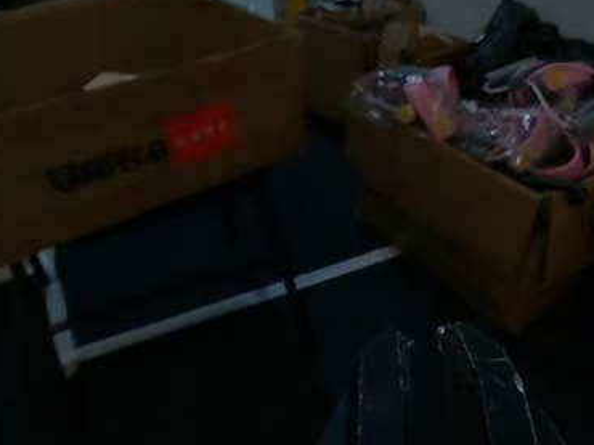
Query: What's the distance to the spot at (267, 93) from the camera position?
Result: ~87 cm
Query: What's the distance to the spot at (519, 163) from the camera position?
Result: ~100 cm
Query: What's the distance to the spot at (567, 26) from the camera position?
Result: ~129 cm
